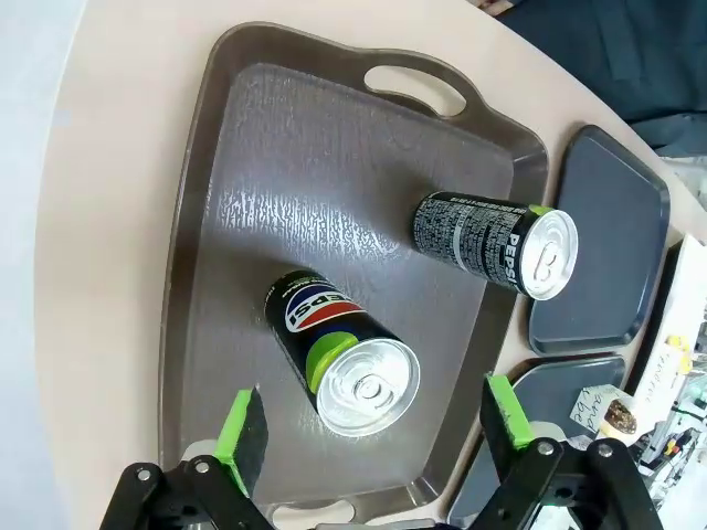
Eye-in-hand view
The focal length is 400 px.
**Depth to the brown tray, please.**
roughly 25.1cm

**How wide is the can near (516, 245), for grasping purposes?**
roughly 4.8cm

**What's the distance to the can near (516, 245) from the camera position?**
roughly 19.8cm

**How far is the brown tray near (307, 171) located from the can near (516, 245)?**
roughly 13.9cm

